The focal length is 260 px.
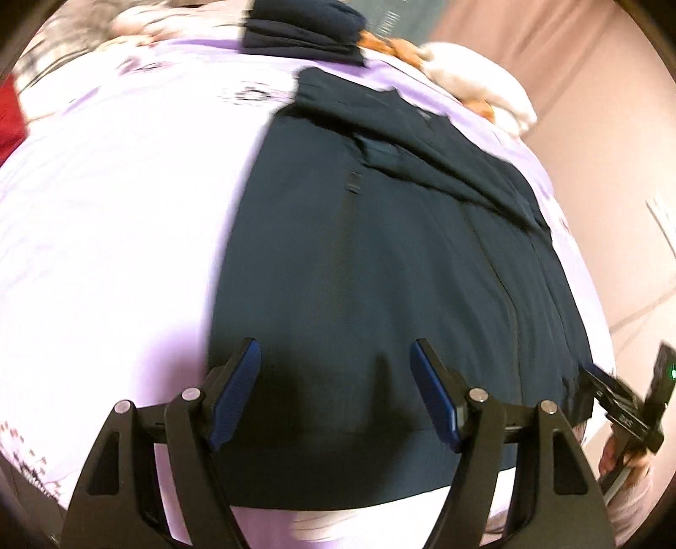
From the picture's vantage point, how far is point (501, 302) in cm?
22.0

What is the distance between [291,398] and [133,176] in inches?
8.77

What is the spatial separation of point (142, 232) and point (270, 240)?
0.321ft

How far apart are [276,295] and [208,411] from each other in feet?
0.302

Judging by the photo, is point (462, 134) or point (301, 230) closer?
point (301, 230)

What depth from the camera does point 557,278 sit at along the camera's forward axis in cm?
32.0

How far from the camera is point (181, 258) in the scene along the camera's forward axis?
0.485ft

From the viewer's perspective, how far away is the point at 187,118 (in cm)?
23.0

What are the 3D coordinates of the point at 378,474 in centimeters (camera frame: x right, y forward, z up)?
(2.2, 11.0, -10.8)

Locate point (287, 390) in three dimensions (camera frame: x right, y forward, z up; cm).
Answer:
(-2.7, 12.4, -5.9)

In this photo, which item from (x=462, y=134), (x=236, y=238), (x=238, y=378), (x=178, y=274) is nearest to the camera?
(x=238, y=378)

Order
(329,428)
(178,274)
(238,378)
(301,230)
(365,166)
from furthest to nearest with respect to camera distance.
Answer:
(365,166) > (301,230) > (178,274) > (329,428) > (238,378)

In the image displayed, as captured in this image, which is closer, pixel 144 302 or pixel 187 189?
pixel 144 302

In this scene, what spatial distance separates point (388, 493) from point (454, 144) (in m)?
0.539

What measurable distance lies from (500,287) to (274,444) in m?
0.248

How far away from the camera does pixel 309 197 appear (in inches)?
8.10

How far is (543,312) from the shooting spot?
0.247m

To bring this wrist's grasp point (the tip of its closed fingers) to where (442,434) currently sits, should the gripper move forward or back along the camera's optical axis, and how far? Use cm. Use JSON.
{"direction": "back", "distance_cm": 6.1}

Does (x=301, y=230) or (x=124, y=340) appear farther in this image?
(x=301, y=230)

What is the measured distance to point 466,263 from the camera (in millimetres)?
233

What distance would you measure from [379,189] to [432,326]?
14.4 centimetres

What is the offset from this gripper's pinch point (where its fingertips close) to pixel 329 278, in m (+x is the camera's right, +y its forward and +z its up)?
(-0.006, 0.041, 0.034)

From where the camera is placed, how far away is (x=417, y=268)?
204 millimetres

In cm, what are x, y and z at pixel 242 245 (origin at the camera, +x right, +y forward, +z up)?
(-6.3, 16.1, 2.0)

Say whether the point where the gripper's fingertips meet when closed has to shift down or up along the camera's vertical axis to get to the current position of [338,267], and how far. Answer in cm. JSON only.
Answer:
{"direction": "up", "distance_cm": 4.1}

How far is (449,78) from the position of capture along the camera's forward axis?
0.614 metres

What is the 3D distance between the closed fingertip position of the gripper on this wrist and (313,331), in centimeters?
2.3
